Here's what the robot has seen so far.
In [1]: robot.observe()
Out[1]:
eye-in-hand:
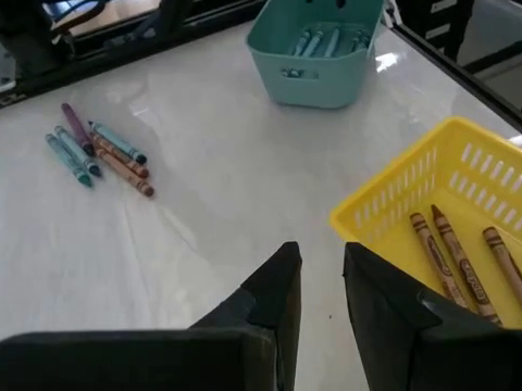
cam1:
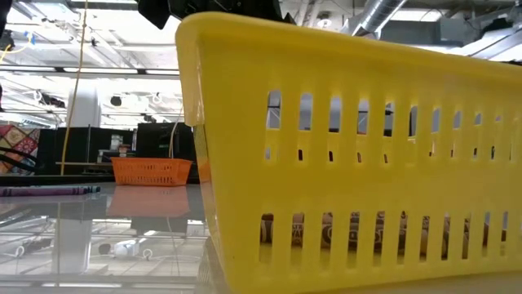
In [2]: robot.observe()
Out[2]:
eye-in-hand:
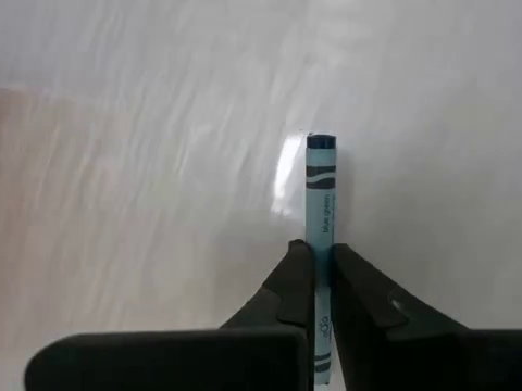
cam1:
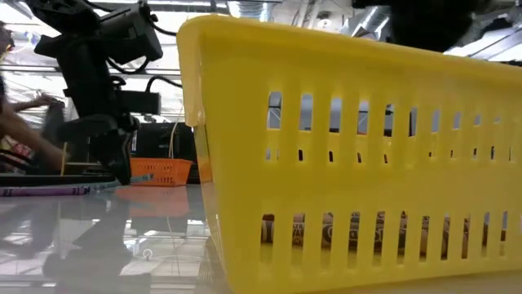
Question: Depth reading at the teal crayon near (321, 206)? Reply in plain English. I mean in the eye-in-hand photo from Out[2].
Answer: 3.9 inches from the camera.

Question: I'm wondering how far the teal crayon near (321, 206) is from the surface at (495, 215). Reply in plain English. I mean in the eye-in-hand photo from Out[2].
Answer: Roughly 2.0 inches in a straight line.

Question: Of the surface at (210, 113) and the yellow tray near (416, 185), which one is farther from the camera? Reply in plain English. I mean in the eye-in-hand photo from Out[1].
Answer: The surface at (210, 113).

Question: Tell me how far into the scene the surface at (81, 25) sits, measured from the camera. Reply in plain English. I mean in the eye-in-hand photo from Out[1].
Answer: Estimated at 18.5 inches.

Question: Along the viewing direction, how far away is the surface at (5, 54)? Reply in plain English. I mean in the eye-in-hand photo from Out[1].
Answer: It's 17.7 inches away.

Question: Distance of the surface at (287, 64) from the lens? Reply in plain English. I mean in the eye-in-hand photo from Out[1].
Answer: 11.4 inches or so.

